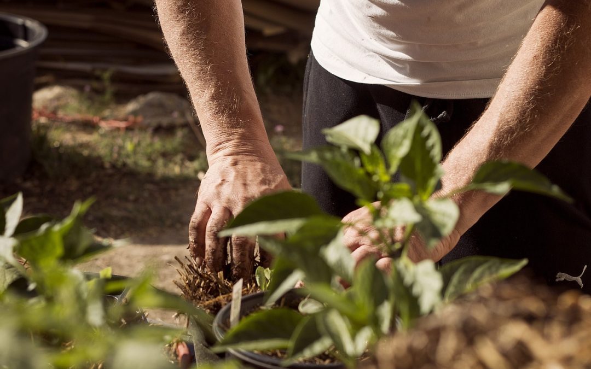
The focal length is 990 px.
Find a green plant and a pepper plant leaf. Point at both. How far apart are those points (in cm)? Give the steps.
Green plant: pixel (335, 263), depth ≈ 105.4 cm
Pepper plant leaf: pixel (513, 180), depth ≈ 104.5 cm
Offset in the image plane ≈ 20.6 cm
Depth offset = 105.4 - 104.5 = 0.9 cm
Distance = sqrt(offset in the image plane^2 + depth offset^2) = sqrt(20.6^2 + 0.9^2) = 20.6 cm
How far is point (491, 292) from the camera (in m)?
1.013
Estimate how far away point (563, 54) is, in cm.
147.8
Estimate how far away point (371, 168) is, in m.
1.114
